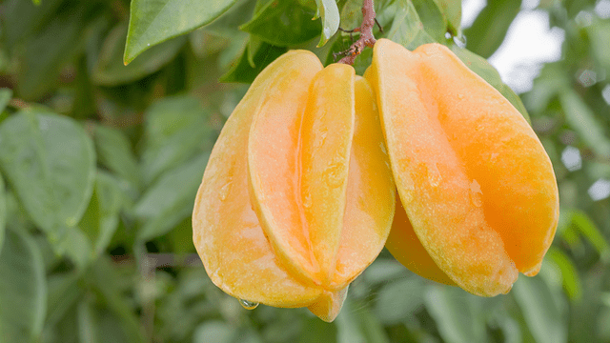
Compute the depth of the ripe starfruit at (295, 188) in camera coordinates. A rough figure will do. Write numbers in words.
Twenty-six centimetres
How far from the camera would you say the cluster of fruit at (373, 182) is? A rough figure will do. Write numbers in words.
Twenty-six centimetres
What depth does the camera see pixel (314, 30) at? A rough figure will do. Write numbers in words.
Thirty-two centimetres
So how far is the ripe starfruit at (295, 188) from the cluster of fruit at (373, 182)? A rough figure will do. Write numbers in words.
Three centimetres
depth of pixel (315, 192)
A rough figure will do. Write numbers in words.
Twenty-five centimetres
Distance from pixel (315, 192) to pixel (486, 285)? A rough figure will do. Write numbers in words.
Seven centimetres
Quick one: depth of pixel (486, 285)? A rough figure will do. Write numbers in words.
Twenty-six centimetres
